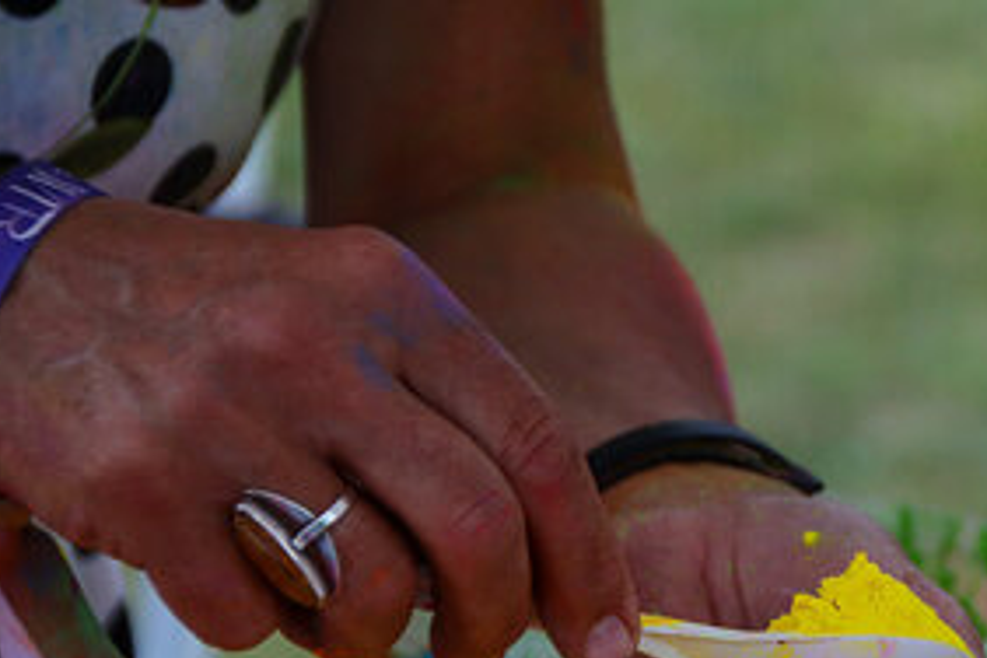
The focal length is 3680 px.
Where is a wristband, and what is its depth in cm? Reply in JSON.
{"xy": [694, 449], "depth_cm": 86.4}
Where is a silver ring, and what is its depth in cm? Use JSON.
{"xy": [292, 544], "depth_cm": 68.7}
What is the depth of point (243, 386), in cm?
68.1
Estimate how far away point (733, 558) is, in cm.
83.9
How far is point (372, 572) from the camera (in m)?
0.694
